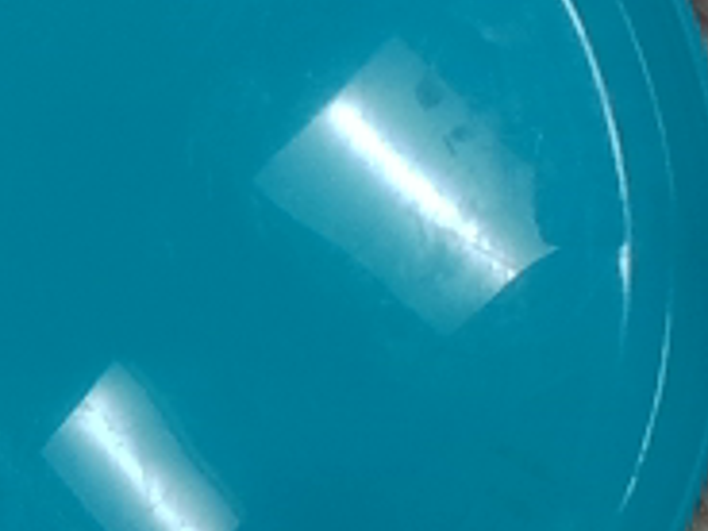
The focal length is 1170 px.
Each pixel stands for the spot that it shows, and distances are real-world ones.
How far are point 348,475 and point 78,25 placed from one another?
8.1 cm

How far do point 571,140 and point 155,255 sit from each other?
6.8cm

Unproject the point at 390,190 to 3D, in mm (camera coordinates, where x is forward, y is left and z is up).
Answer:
(166, -5, 11)

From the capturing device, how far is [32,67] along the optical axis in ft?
0.620

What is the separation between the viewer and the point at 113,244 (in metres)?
0.187

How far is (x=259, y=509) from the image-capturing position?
0.182m

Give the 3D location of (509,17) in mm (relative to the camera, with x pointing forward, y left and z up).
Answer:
(156, -20, 32)

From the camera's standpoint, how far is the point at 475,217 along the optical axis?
6.35 inches

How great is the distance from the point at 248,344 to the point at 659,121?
0.069 metres

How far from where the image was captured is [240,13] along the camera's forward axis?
173 mm

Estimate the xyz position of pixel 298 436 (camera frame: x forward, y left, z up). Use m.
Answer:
(0.177, 0.008, -0.026)

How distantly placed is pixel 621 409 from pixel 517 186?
1.28 inches

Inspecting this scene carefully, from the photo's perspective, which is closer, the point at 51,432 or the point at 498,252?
the point at 498,252

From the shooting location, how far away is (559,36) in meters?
0.153

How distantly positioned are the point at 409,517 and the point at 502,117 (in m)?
0.059

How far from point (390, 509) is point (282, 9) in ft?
0.243

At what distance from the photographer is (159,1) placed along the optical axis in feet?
0.585

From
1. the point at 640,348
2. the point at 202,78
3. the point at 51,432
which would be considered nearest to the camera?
the point at 640,348

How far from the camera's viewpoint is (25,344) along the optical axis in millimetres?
197

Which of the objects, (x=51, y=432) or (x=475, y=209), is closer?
(x=475, y=209)

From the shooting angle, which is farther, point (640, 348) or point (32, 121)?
point (32, 121)

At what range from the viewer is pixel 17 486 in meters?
0.202

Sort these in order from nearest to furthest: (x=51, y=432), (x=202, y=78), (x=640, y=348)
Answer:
(x=640, y=348), (x=202, y=78), (x=51, y=432)
